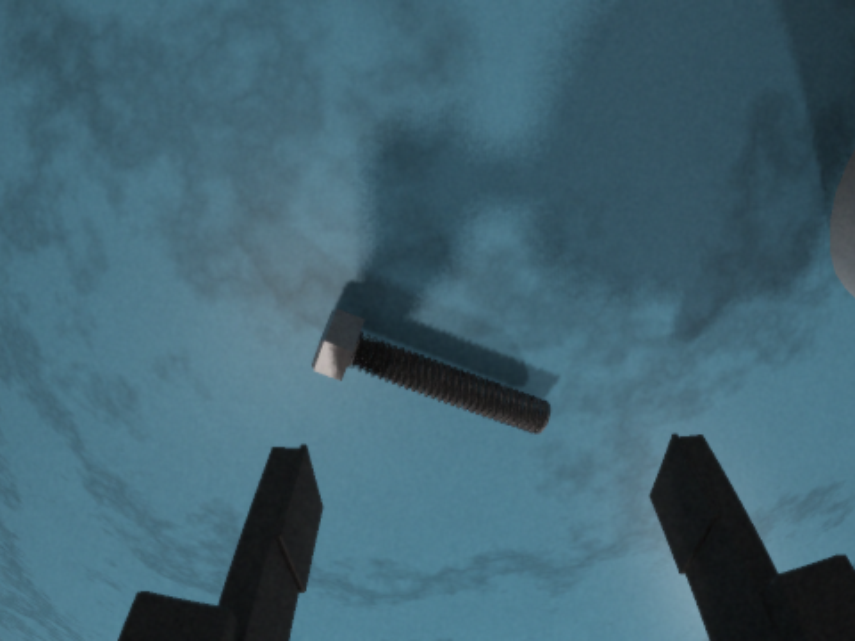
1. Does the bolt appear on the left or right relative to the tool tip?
Left.
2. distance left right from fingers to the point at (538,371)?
Right by 1.6 cm.
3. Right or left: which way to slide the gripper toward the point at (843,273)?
Right.
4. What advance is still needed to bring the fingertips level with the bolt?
2.8 cm.
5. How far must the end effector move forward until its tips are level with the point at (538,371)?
3.8 cm.
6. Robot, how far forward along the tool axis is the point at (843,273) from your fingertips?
3.2 cm.
